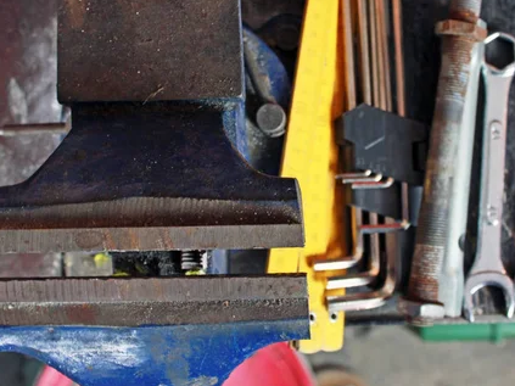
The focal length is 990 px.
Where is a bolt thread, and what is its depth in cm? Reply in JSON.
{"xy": [443, 152], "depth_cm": 53.7}
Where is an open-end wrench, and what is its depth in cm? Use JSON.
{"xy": [493, 182], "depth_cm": 55.4}
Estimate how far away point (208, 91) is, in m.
0.433
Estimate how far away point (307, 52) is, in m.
0.533
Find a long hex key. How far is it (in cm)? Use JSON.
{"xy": [374, 218], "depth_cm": 54.6}
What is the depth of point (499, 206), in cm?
55.4
